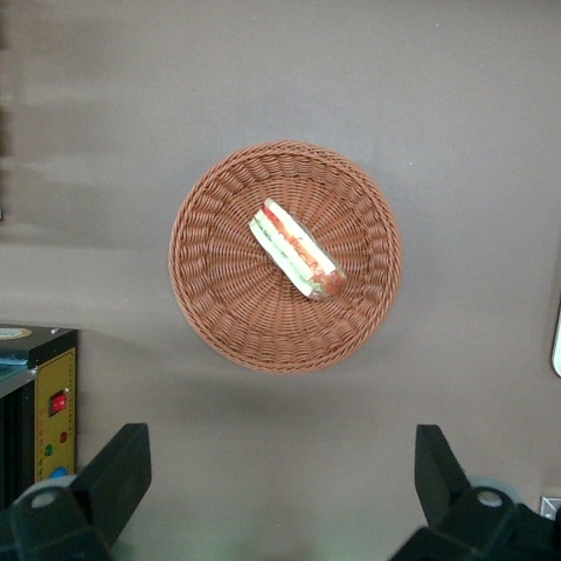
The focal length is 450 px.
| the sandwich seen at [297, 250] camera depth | 523 millimetres |
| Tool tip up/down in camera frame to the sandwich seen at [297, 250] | Up |
